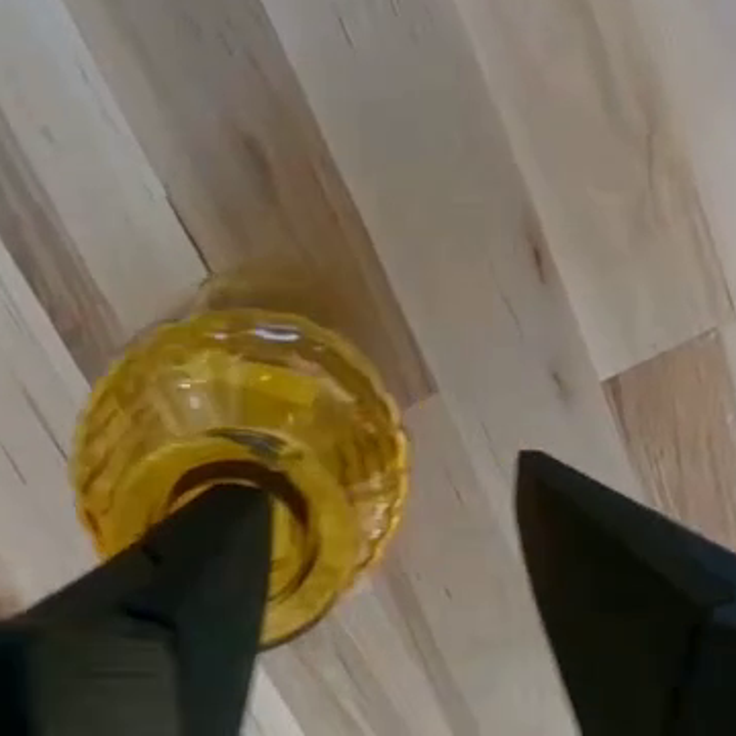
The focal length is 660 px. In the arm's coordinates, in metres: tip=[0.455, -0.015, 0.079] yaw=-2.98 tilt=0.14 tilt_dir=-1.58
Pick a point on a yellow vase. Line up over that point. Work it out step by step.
Yellow vase: at (242, 399)
Spot straight below the gripper: (397, 483)
Gap right in the image ≈ -0.025 m
Gap up in the image ≈ 0.015 m
Image right, in the arm's axes = (cos(yaw), sin(yaw)) = (cos(-2.98), sin(-2.98)) = (-0.987, -0.161)
Image up, in the arm's axes = (-sin(yaw), cos(yaw)) = (0.161, -0.987)
Move = gap right × image right + gap up × image up = -0.025 × (-0.987, -0.161) + 0.015 × (0.161, -0.987) = (0.027, -0.011) m
Goal = tip + move = (0.455, -0.015) + (0.027, -0.011) = (0.482, -0.026) m
Length of the move = √(0.027² + (-0.011)²) = 0.029 m
Lined up before the move (within 0.02 m)? 0.029 ≥ 0.02, so no
